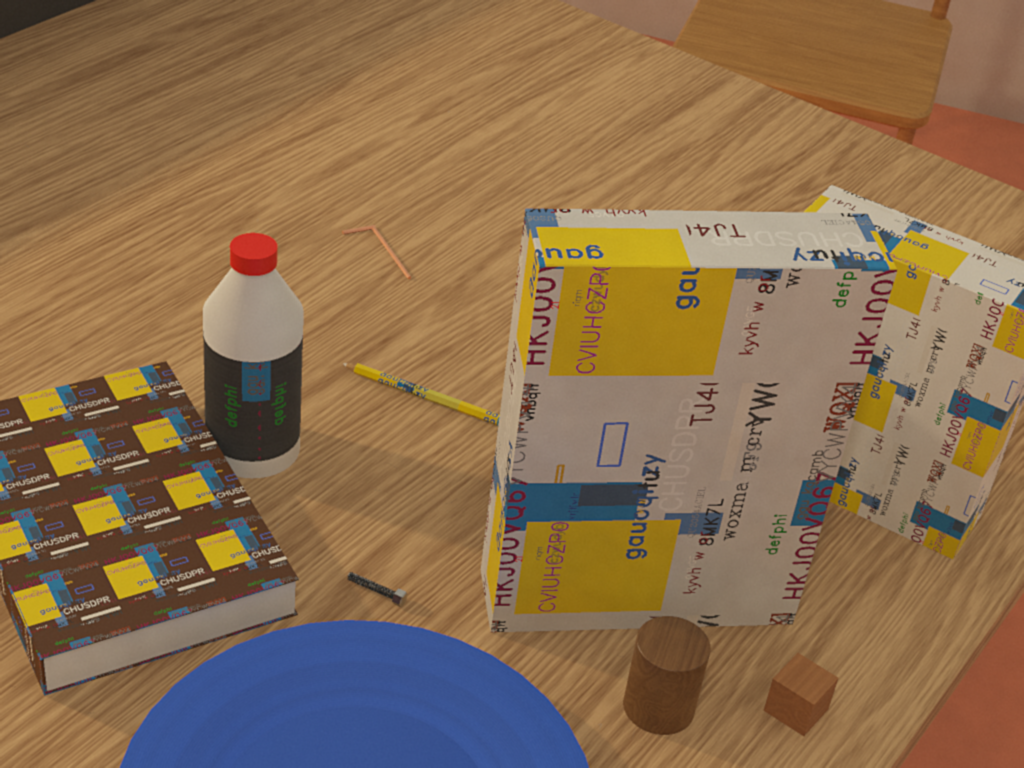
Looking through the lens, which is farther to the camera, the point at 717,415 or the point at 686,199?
the point at 686,199

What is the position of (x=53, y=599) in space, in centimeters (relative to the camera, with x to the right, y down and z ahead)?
(-27.2, 12.8, 98.8)

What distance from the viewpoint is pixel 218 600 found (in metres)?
1.00

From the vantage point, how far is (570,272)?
87.7cm

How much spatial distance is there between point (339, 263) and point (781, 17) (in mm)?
1765

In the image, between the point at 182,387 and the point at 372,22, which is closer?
the point at 182,387

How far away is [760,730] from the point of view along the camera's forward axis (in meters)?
1.00

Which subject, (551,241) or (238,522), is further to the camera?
(238,522)

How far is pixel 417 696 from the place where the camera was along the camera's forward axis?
989mm

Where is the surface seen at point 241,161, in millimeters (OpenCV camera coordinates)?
(-236, -194, 1451)

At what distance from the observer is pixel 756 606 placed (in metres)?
1.06

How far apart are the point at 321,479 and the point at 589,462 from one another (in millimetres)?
250

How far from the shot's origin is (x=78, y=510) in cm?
104.9

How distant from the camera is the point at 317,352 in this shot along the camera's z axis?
125.1 centimetres

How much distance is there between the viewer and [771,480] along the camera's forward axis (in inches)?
39.07

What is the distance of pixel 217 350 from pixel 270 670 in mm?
217

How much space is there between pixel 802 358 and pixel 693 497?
114mm
